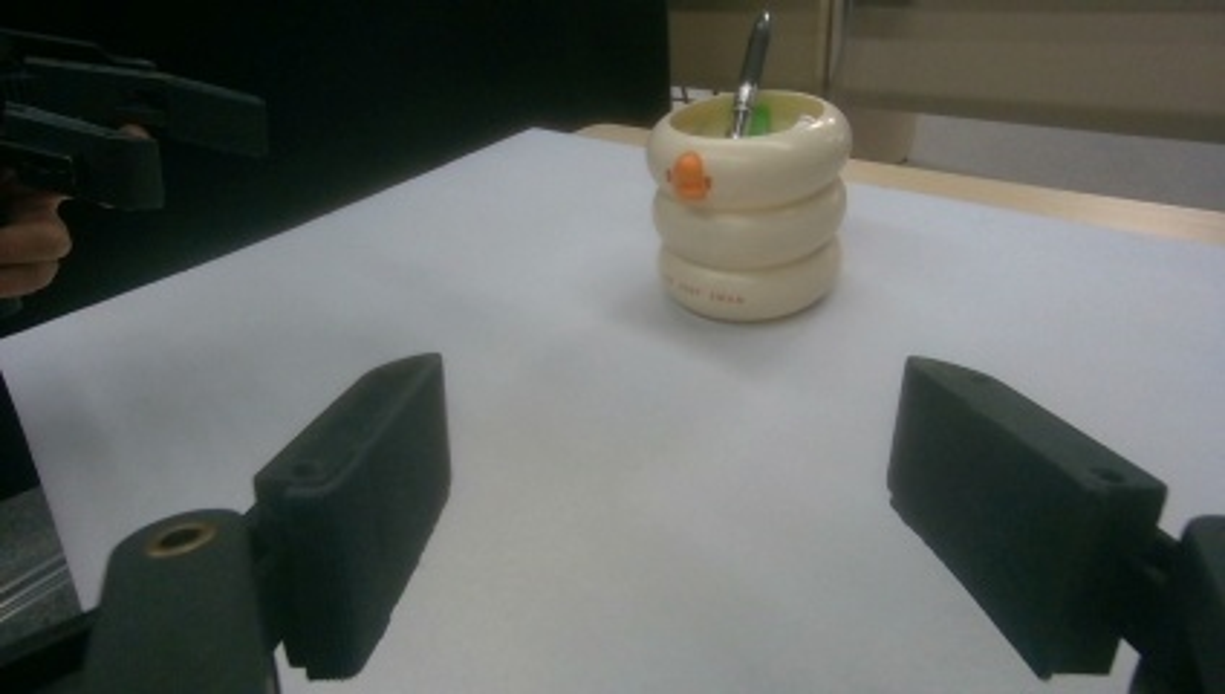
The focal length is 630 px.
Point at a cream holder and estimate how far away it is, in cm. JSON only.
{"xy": [749, 198], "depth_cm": 29.4}
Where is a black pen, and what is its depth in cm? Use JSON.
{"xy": [758, 39], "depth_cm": 35.0}
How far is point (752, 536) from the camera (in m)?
0.231
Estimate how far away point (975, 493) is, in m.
0.081
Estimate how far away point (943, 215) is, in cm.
41.4
